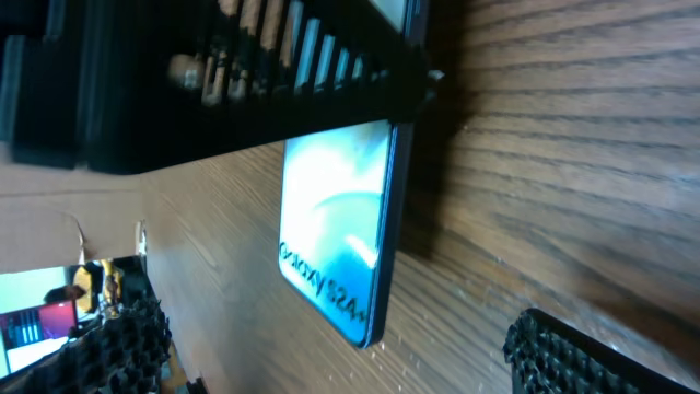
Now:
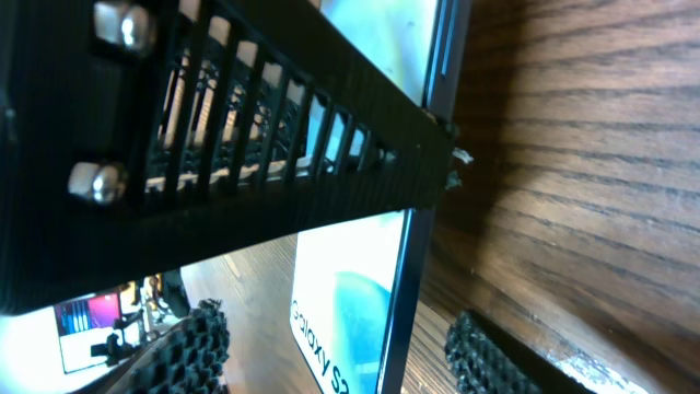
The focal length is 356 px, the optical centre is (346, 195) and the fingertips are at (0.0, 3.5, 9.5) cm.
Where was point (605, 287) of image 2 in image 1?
[555, 226]
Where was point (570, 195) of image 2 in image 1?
[525, 151]
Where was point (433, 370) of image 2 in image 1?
[414, 324]
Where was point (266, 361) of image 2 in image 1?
[245, 345]
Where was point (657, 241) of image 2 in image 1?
[592, 182]
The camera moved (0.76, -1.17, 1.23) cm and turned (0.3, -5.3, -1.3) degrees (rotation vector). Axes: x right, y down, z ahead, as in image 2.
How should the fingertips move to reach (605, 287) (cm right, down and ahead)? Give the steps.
In image 1: (555, 226)
Lens distortion: small
With the camera's turn undone = (555, 226) rotated by (-0.3, 5.3, 1.3) degrees = (601, 235)
Parallax in y = 235 - 287 = -52 px
Pixels from centre = 235 - 195 = 40 px
Depth = (focal length * move down - pixels from centre * move ahead) / parallax = (356 * (-1.17) - 40 * 1.23) / (-52) = (-416.52 - 49.2) / (-52) = -465.72 / (-52) = 9.0 cm
Right of the camera = (x - centre x) * depth / focal length = (605 - 346) * 9.0 / 356 = 6.5 cm
Down from the camera = (y - centre y) * depth / focal length = (287 - 195) * 9.0 / 356 = 2.3 cm
Offset = (right, down, depth) - fingertips = (6.5, 2.3, 9.0) - (0.0, 3.5, 9.5) = (6.5, -1.2, -0.5) cm
If I closed now, would that point be between the fingertips? no
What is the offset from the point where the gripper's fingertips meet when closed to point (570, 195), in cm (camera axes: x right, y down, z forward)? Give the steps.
In image 1: (525, 151)
Lens distortion: small
With the camera's turn undone = (525, 151) rotated by (-0.3, 5.3, 1.3) degrees = (569, 155)
Parallax in y = 155 - 195 = -40 px
Pixels from centre = 155 - 195 = -40 px
Depth = (focal length * move down - pixels from centre * move ahead) / parallax = (356 * (-1.17) - (-40) * 1.23) / (-40) = (-416.52 - (-49.2)) / (-40) = -367.32 / (-40) = 9.2 cm
Right of the camera = (x - centre x) * depth / focal length = (570 - 346) * 9.2 / 356 = 5.8 cm
Down from the camera = (y - centre y) * depth / focal length = (195 - 195) * 9.2 / 356 = 0.0 cm
Offset = (right, down, depth) - fingertips = (5.8, 0.0, 9.2) - (0.0, 3.5, 9.5) = (5.8, -3.5, -0.3) cm
If I closed now, would that point be between the fingertips? no
